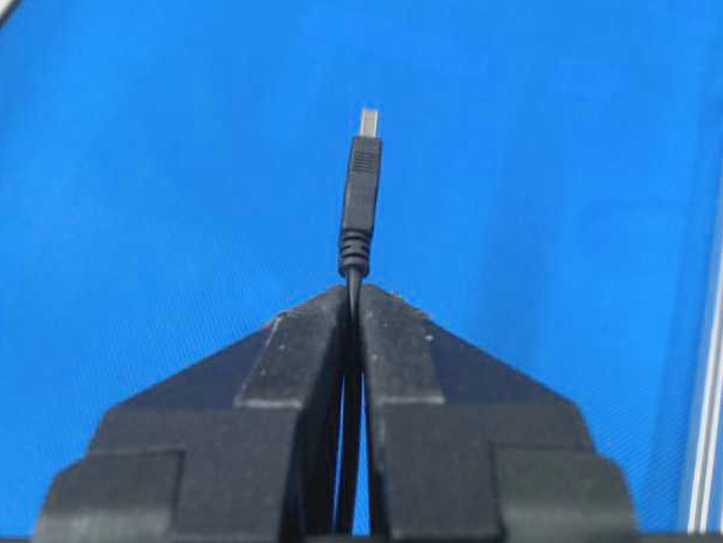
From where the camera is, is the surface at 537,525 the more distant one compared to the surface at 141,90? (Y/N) N.
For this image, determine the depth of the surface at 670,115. 0.287 m.
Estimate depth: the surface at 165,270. 0.247 m.
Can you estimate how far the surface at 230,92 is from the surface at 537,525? 0.241 m.
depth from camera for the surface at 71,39 0.289 m.
